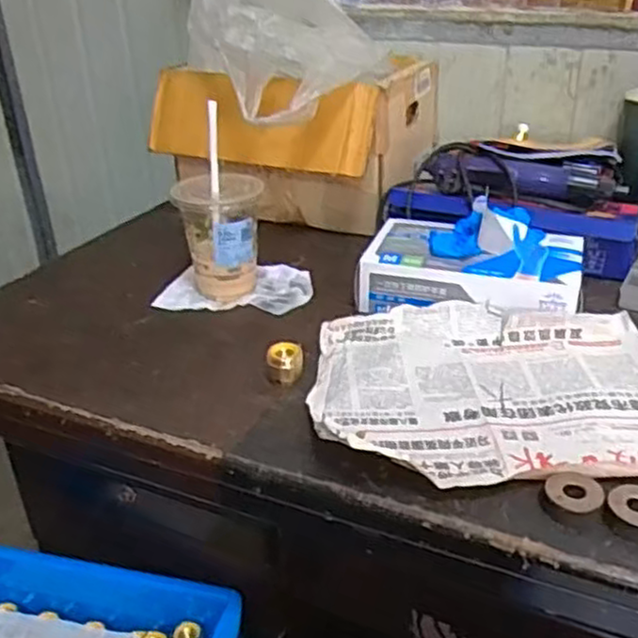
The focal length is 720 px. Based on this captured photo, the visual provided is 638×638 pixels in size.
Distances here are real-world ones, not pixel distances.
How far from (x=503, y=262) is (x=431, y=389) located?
0.553 ft

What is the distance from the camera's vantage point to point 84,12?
1237mm

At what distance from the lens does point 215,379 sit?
668 mm

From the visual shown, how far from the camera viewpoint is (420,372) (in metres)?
0.657

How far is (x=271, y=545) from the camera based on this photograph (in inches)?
27.90

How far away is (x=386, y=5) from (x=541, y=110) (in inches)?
10.49

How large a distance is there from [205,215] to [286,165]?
16.7 cm

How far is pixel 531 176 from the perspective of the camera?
84.8cm

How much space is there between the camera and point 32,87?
1.353 meters

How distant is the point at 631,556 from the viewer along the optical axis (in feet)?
1.529

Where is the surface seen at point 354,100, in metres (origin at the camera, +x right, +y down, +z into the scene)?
(0.042, -0.256, 0.856)

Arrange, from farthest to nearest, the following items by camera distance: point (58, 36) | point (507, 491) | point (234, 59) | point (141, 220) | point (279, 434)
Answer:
point (58, 36), point (141, 220), point (234, 59), point (279, 434), point (507, 491)

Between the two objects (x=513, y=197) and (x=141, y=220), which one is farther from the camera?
(x=141, y=220)

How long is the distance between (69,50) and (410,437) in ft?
3.319

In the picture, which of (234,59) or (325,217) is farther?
(325,217)

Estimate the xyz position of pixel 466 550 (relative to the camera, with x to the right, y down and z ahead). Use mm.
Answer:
(102, 160, 492)

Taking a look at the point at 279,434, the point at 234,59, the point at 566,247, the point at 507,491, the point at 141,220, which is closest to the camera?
the point at 507,491

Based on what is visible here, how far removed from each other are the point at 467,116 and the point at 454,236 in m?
0.382

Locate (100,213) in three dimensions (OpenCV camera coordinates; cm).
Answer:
(-42.5, -20.5, 143.4)

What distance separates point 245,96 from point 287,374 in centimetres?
36.4

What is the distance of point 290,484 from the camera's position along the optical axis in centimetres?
54.8

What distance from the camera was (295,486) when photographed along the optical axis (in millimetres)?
546

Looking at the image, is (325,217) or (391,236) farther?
(325,217)
